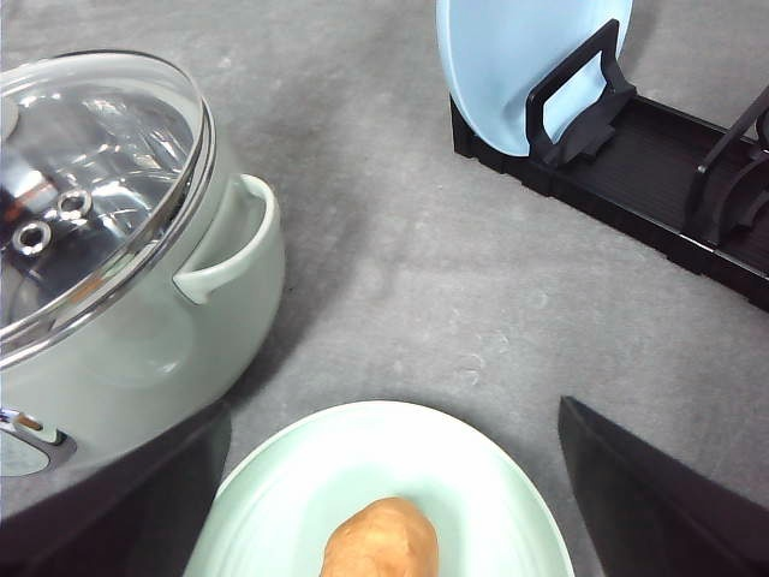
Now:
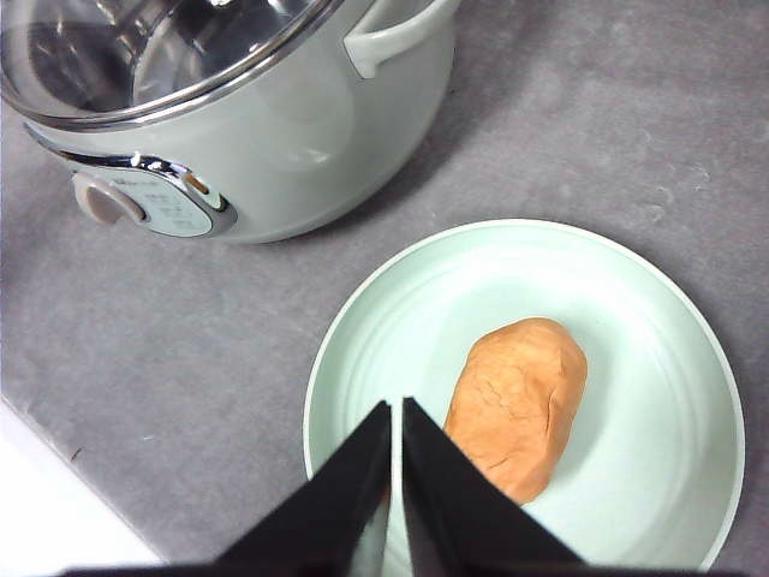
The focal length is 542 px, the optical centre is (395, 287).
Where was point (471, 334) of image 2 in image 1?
[328, 526]
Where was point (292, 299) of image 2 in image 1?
hidden
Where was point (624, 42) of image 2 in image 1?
[425, 237]
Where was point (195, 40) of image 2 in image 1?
[31, 269]
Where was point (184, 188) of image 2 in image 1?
[14, 430]
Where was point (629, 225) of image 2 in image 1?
[454, 391]
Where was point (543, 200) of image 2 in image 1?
[381, 377]
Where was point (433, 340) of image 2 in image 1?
[295, 536]
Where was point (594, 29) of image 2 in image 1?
[400, 228]
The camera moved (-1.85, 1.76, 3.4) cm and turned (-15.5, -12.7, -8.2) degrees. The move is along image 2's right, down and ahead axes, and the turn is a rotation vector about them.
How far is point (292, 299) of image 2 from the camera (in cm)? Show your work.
In image 1: hidden, so can't triangulate
Depth by eye ~ 33.9 cm
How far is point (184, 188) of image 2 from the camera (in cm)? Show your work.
In image 1: (14, 430)
Lens distortion: small
Without the rotation = (14, 430) rotated by (15.5, 12.7, 8.2) degrees = (173, 232)
Parallax in y = 232 - 188 = 44 px
Pixels from centre = 232 - 287 = -55 px
Depth = (focal length * move down - pixels from centre * move ahead) / parallax = (542 * 1.76 - (-55) * 3.4) / 44 = (953.92 - (-187)) / 44 = 1140.92 / 44 = 25.9 cm
